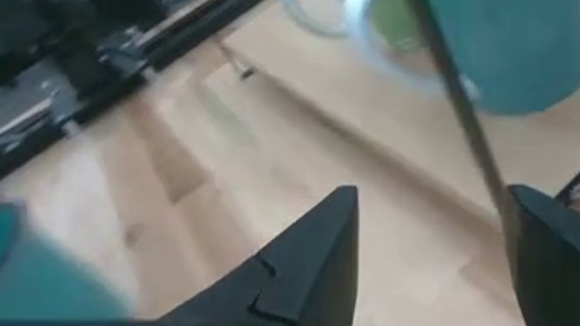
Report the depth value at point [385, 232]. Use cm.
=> ~32.6 cm
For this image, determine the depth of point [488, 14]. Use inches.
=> ~9.3 in
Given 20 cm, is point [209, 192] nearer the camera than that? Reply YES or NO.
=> NO
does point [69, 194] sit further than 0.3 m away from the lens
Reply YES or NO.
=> YES
